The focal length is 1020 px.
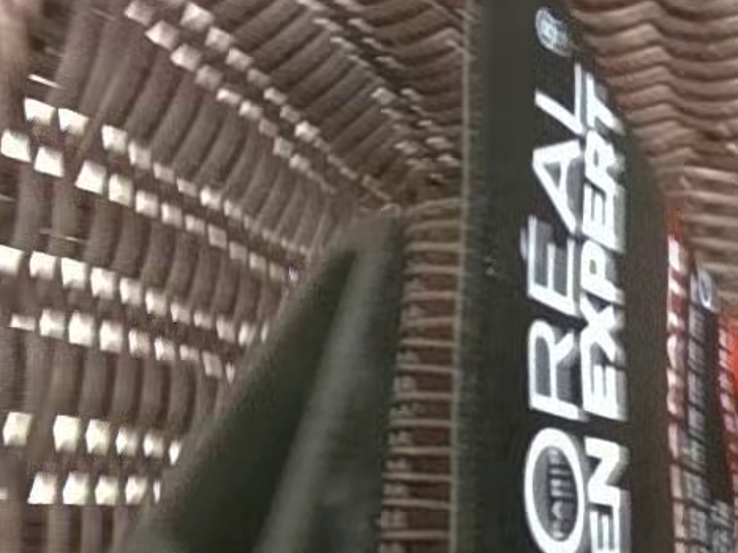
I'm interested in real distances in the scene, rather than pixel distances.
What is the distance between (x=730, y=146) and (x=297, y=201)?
0.299ft

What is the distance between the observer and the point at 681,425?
0.381 feet

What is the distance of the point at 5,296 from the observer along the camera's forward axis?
0.158 m

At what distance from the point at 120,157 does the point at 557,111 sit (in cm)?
10.2

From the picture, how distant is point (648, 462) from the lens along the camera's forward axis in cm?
10.5

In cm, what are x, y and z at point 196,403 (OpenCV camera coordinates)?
(-2.8, 2.2, 18.7)

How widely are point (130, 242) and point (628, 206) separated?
0.096 meters

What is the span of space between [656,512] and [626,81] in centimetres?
11.3

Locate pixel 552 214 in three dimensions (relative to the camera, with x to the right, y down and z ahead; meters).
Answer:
(0.016, -0.005, 0.087)

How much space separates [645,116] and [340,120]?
6.3 centimetres

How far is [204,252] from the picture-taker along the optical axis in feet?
0.626

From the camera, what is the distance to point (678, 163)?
21.6cm

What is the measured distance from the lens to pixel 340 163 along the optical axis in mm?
220

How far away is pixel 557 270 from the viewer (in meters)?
0.088

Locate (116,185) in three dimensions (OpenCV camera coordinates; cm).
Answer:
(-3.9, -1.5, 17.4)

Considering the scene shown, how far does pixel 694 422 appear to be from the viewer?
0.120 meters

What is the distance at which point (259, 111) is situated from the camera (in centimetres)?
19.9
